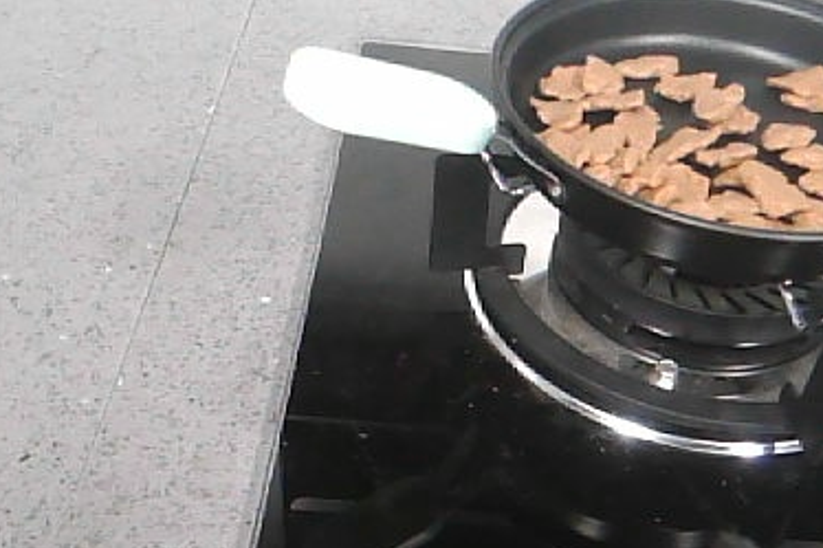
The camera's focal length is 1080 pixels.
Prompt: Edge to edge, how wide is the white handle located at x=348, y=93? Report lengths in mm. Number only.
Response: 22

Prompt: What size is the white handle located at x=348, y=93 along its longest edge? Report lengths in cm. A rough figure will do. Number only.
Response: 6

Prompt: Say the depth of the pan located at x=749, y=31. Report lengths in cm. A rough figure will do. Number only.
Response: 42

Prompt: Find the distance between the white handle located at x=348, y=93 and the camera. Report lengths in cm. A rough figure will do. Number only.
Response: 29

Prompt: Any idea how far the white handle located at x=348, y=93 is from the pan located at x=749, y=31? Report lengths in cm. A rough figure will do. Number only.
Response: 20

